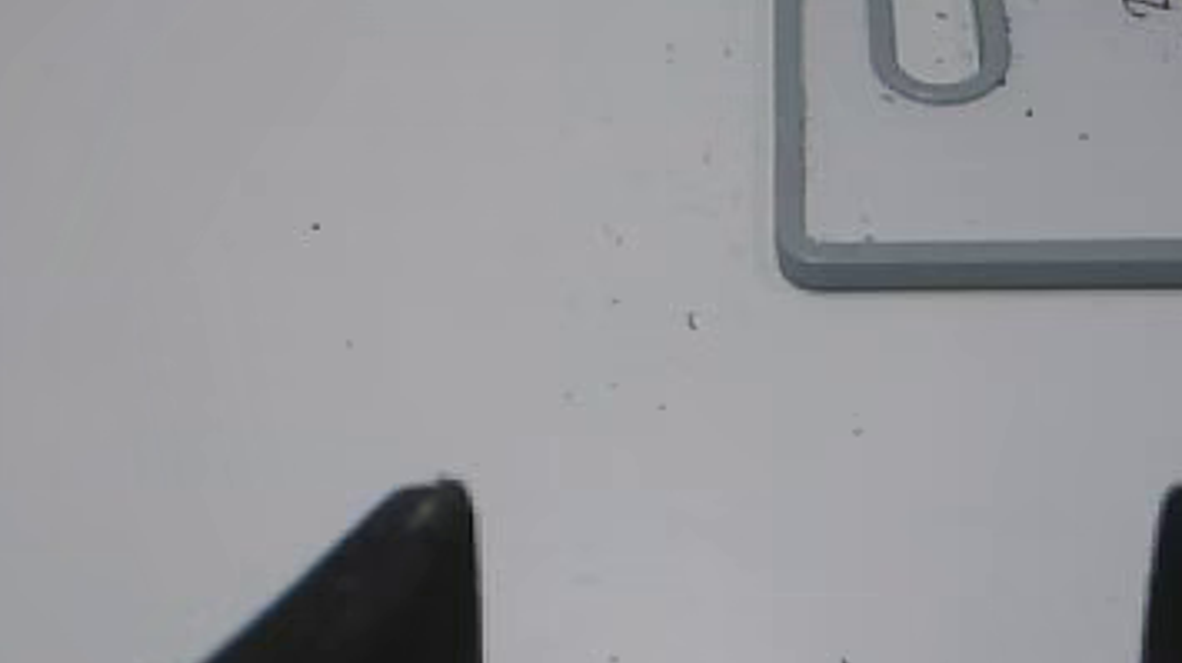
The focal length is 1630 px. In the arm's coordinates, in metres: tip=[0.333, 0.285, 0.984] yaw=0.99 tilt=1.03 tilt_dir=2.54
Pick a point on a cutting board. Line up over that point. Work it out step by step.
Cutting board: pixel (1040, 241)
Going straight down, the gripper lands: below the image
Gap right in the image ≈ 0.070 m
Gap up in the image ≈ 0.203 m
Image right, in the arm's axes = (cos(yaw), sin(yaw)) = (cos(0.99), sin(0.99)) = (0.549, 0.836)
Image up, in the arm's axes = (-sin(yaw), cos(yaw)) = (-0.836, 0.549)
Move = gap right × image right + gap up × image up = 0.070 × (0.549, 0.836) + 0.203 × (-0.836, 0.549) = (-0.131, 0.170) m
New position = tip + move = (0.333, 0.285) + (-0.131, 0.170) = (0.202, 0.455) m
Distance to move = √((-0.131)² + 0.170²) = 0.215 m
Already lined up (within 0.02 m)? 0.215 ≥ 0.02, so no
